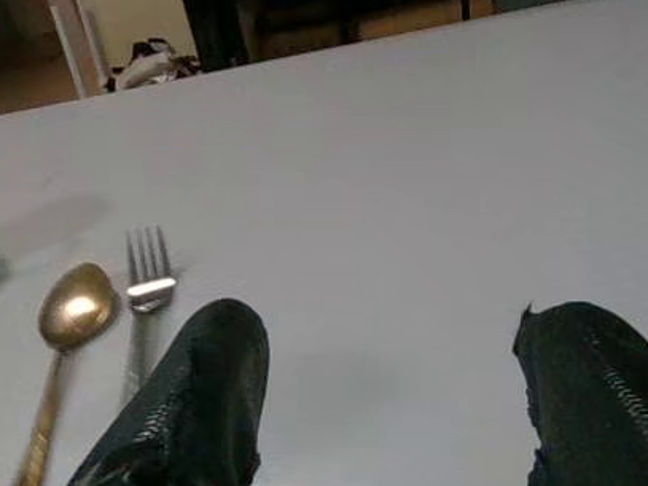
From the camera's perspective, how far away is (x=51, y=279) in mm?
424

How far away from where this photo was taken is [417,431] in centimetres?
25.6

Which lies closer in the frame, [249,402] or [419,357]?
[249,402]

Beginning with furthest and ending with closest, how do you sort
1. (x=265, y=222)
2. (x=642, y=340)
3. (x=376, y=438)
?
(x=265, y=222) → (x=376, y=438) → (x=642, y=340)

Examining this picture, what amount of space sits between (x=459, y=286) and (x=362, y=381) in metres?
0.085

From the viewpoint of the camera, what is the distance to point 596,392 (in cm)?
7.3

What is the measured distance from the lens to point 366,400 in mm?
275

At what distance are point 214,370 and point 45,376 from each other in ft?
0.957

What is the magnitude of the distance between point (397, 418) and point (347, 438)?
0.022 m

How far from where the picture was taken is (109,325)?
36.2 centimetres

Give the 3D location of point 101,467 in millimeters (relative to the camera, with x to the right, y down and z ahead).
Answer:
(-22, 22, 63)

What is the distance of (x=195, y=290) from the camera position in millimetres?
379

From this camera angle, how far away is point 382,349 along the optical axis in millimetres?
303

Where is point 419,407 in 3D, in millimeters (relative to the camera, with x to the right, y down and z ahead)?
(40, 69, 267)

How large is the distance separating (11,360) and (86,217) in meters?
0.168

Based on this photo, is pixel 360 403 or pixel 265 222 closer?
pixel 360 403

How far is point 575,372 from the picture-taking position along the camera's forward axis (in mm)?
78

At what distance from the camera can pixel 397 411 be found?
26.6cm

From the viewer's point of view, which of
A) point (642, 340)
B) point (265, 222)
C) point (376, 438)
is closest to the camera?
point (642, 340)

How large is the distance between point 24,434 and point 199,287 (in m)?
0.122

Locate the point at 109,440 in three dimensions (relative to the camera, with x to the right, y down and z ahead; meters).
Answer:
(-0.022, 0.020, 0.066)

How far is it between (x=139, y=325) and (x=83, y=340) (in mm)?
30
